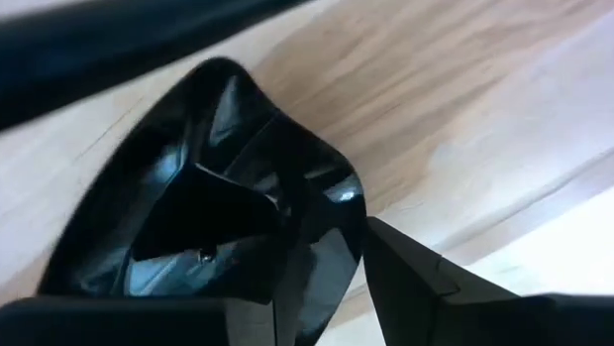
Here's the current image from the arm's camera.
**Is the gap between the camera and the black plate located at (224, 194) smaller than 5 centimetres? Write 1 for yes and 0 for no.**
0

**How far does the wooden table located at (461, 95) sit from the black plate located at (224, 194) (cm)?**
8.4

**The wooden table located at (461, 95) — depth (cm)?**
10.3

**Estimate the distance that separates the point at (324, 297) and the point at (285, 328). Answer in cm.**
4.7

